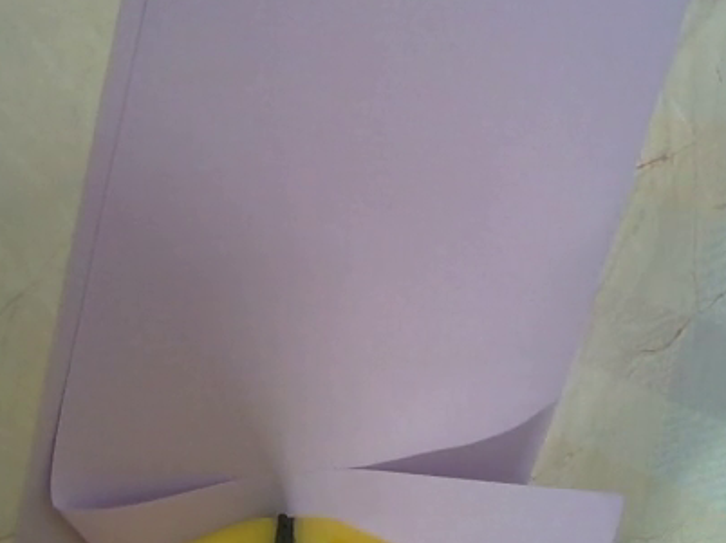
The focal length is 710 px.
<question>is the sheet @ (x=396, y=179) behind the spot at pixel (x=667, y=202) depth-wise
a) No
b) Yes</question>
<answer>a) No</answer>
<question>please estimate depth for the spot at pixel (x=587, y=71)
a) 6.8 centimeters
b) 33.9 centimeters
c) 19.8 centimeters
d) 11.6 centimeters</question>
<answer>d) 11.6 centimeters</answer>
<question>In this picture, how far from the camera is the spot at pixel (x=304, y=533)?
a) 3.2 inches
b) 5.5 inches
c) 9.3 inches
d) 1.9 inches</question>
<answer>a) 3.2 inches</answer>
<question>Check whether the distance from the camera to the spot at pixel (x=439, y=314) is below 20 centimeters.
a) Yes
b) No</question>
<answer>a) Yes</answer>
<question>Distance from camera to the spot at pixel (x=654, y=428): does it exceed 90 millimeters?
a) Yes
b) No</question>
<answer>a) Yes</answer>
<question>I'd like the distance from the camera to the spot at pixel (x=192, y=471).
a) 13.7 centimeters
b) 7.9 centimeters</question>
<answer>b) 7.9 centimeters</answer>
